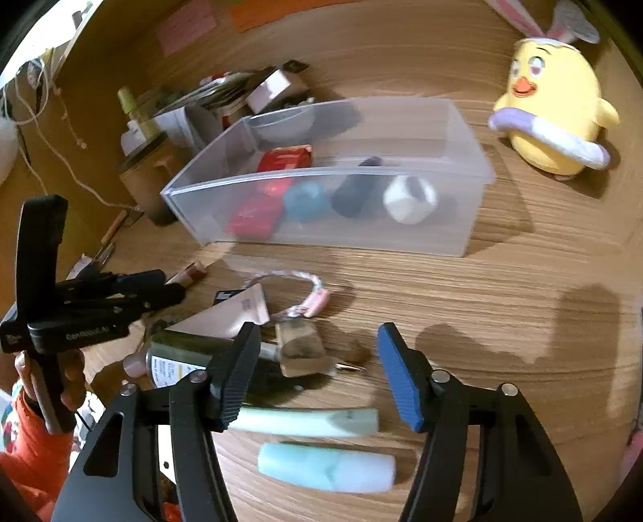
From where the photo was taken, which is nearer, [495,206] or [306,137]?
[495,206]

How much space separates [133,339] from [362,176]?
25.5 centimetres

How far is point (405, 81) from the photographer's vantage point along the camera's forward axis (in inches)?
10.88

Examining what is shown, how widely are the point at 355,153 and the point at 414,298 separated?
203mm

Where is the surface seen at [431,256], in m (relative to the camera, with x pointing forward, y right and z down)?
(0.171, 0.086, -0.007)

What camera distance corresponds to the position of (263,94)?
0.956ft

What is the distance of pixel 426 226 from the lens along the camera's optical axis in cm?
15.1

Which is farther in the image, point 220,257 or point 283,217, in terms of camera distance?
point 220,257

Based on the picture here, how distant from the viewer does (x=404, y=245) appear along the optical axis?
17.3 centimetres

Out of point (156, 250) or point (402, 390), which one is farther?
point (156, 250)

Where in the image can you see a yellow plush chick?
(557, 105)

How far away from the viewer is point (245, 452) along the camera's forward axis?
116mm

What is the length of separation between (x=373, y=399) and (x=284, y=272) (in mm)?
117

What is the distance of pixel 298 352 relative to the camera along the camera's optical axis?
0.127 m

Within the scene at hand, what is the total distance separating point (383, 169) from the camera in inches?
4.98

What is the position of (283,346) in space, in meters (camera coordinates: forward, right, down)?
(0.132, -0.018, 0.044)

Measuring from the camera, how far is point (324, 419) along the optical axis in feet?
0.361

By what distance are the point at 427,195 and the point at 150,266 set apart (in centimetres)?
30.4
